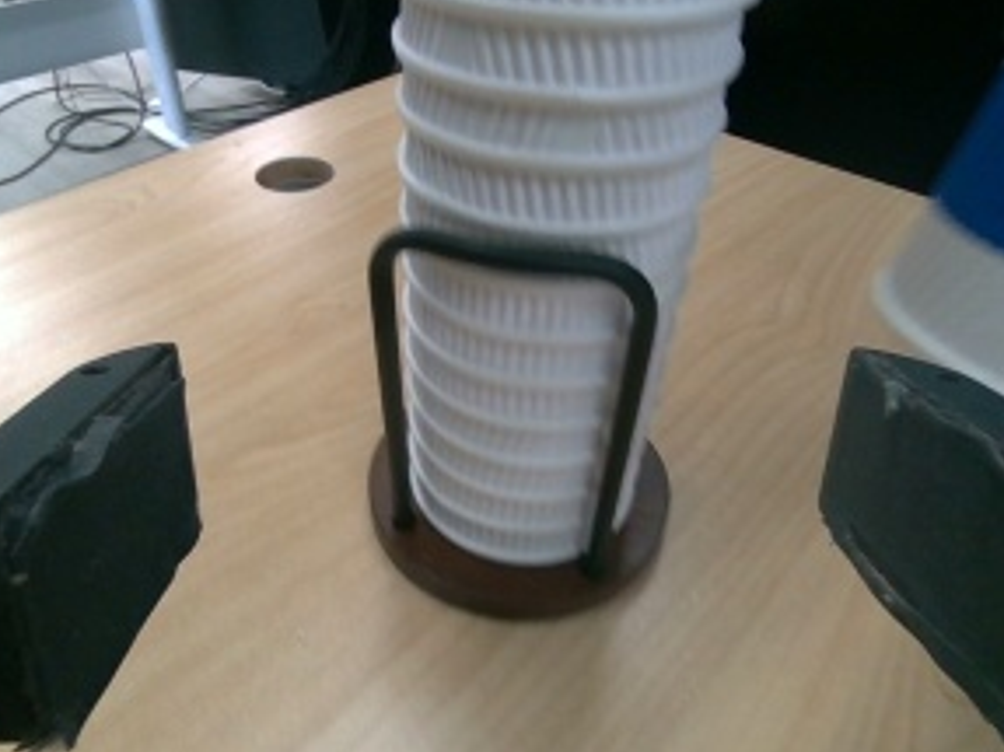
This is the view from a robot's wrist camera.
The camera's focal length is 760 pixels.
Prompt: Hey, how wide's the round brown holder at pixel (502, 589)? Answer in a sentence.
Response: I'd put it at 0.071m.

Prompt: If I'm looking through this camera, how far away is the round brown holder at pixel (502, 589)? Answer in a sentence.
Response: It's 0.240m away.

